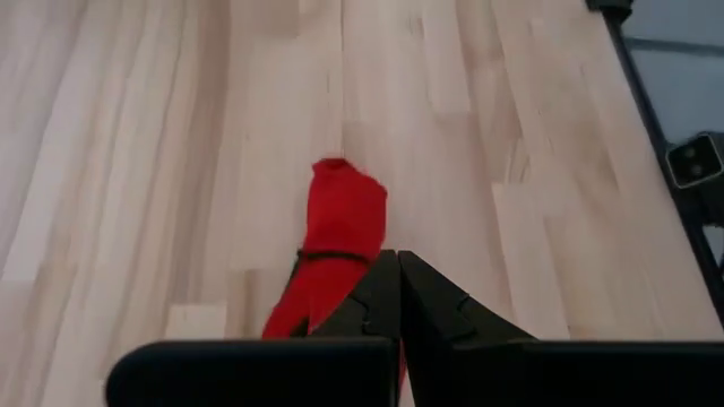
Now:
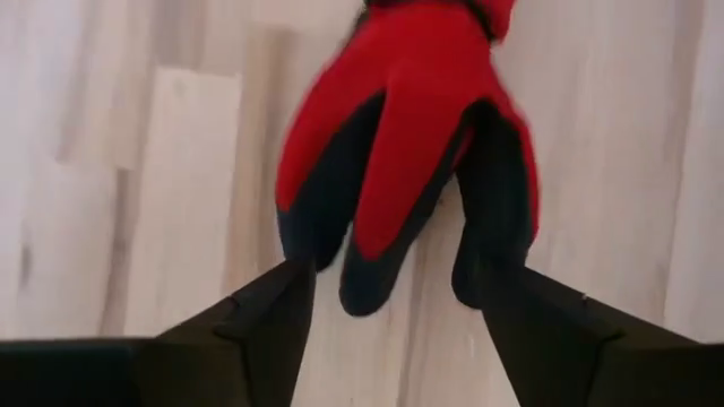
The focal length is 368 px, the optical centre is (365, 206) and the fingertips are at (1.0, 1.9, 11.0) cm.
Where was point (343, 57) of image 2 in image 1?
[286, 295]
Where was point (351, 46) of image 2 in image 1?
[289, 287]
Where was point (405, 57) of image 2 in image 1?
[320, 294]
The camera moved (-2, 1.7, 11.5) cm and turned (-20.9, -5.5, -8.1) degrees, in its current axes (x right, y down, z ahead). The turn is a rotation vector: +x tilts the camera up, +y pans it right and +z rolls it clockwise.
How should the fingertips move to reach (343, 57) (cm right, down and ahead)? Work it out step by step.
In image 1: (286, 295)
Lens distortion: small
With the camera's turn undone = (286, 295) rotated by (20.9, 5.5, 8.1) degrees = (322, 150)
Disparity in y = 150 - 57 = 93 px
Pixels from centre = 150 - 206 = -56 px
Depth = (focal length · move down - pixels from centre · move ahead) / disparity = (368 · 1.7 - (-56) · 11.5) / 93 = (625.6 - (-644)) / 93 = 1269.6 / 93 = 13.7 cm
Right of the camera = (x - centre x) · depth / focal length = (343 - 365) · 13.7 / 368 = -0.8 cm
Down from the camera = (y - centre y) · depth / focal length = (57 - 206) · 13.7 / 368 = -5.5 cm
From the fingertips = (right, down, depth) - fingertips = (-0.8, -5.5, 13.7) - (1.0, 1.9, 11.0) = (-1.8, -7.4, 2.7) cm
If I closed now, would that point be between the fingertips? no
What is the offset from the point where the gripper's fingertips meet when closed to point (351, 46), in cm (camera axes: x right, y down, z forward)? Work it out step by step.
In image 1: (289, 287)
Lens distortion: small
With the camera's turn undone = (289, 287) rotated by (20.9, 5.5, 8.1) degrees = (325, 142)
Disparity in y = 142 - 46 = 96 px
Pixels from centre = 142 - 206 = -64 px
Depth = (focal length · move down - pixels from centre · move ahead) / disparity = (368 · 1.7 - (-64) · 11.5) / 96 = (625.6 - (-736)) / 96 = 1361.6 / 96 = 14.2 cm
Right of the camera = (x - centre x) · depth / focal length = (351 - 365) · 14.2 / 368 = -0.5 cm
Down from the camera = (y - centre y) · depth / focal length = (46 - 206) · 14.2 / 368 = -6.2 cm
From the fingertips = (right, down, depth) - fingertips = (-0.5, -6.2, 14.2) - (1.0, 1.9, 11.0) = (-1.5, -8.1, 3.2) cm
If I closed now, would that point be between the fingertips? no
